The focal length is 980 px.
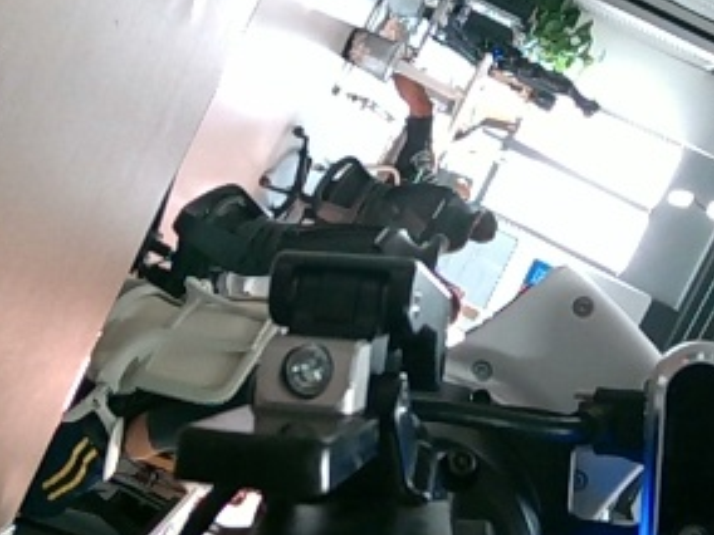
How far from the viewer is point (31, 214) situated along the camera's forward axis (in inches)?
43.26

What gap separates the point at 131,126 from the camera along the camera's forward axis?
4.058 ft

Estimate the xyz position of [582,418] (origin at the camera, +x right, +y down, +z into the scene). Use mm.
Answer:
(76, 51, 329)

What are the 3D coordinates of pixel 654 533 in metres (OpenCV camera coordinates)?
(0.091, 0.081, 0.297)

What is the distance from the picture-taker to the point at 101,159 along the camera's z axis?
3.951 ft

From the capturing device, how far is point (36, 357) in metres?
1.298

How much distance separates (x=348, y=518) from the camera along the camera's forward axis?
13.5 centimetres

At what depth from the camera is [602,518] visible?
330 millimetres

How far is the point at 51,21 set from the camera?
3.085 feet

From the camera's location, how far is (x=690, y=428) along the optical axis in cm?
30.5

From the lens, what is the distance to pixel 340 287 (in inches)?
5.70
